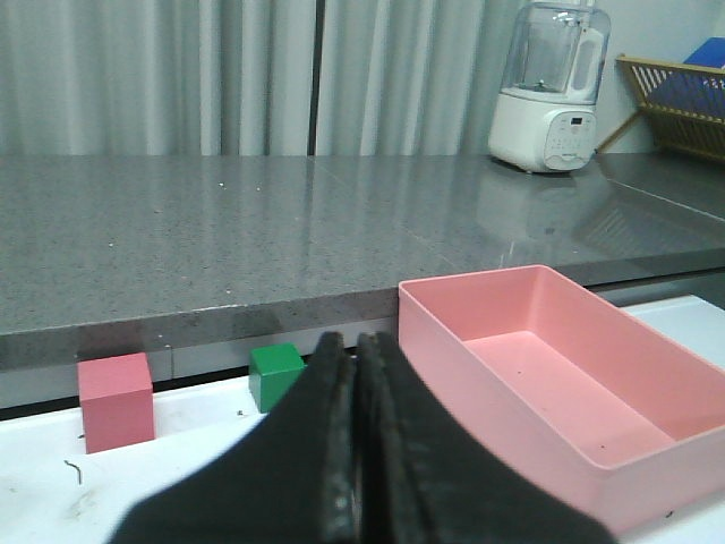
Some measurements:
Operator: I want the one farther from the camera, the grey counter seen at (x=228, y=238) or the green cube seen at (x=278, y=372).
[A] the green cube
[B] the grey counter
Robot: B
